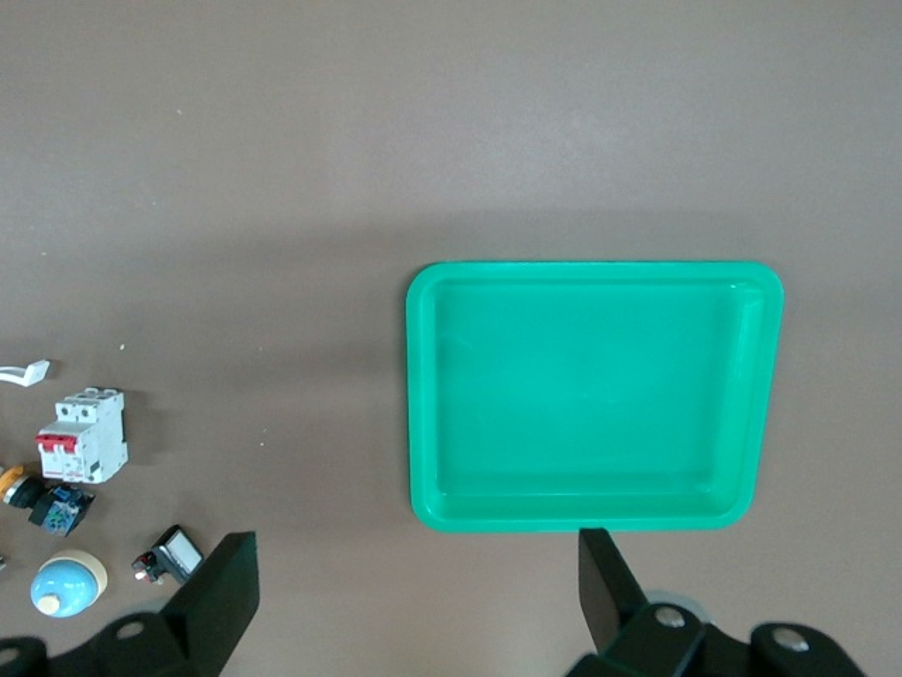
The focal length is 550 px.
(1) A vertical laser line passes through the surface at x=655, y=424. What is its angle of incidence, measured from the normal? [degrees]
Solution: 0
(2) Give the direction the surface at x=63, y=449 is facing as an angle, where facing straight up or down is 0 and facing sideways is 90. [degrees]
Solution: 12
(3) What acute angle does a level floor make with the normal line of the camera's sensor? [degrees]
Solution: 75
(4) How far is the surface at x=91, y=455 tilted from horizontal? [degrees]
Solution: 88
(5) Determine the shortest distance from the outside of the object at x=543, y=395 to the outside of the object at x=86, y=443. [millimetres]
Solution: 271
